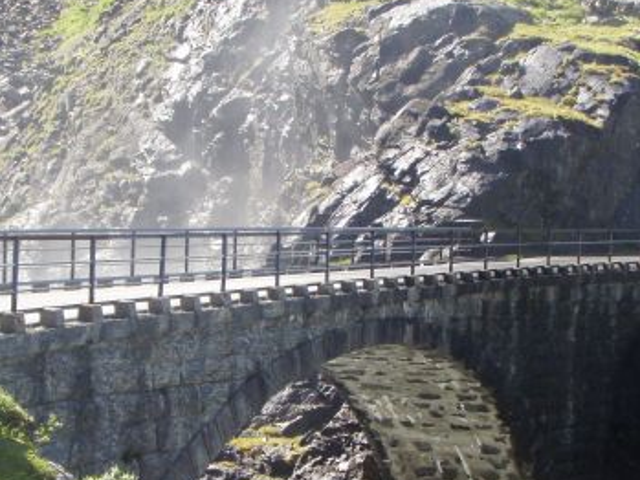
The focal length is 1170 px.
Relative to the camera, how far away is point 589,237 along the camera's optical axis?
101 feet

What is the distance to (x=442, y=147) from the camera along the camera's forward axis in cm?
3075

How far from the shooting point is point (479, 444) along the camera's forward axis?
24616 mm

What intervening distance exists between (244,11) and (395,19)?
25.6 feet

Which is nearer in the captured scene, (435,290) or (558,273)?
(435,290)

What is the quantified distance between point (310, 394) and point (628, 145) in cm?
1104

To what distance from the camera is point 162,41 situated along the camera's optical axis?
152 ft

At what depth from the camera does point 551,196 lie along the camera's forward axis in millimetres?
30220

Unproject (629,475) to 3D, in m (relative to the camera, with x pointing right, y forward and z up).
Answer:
(6.75, 25.29, -5.13)

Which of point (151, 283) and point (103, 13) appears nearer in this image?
point (151, 283)

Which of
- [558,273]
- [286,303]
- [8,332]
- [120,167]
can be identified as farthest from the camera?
[120,167]

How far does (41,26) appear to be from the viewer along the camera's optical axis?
59.8m

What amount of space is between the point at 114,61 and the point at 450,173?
22719 millimetres

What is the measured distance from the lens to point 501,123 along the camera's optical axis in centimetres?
3083

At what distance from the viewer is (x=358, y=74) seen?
35801mm

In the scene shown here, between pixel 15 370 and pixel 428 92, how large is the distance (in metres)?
24.2

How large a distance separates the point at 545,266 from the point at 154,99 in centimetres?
2279

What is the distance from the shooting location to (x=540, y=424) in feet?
78.3

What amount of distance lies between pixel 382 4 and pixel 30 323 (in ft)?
89.9

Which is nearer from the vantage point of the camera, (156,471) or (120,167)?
(156,471)

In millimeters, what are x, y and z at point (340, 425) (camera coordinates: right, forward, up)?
(476, 27236, -4375)

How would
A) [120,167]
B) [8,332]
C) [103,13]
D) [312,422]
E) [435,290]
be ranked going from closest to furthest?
1. [8,332]
2. [435,290]
3. [312,422]
4. [120,167]
5. [103,13]

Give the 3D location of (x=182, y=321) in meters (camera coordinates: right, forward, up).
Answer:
(-1.60, 13.49, -0.95)
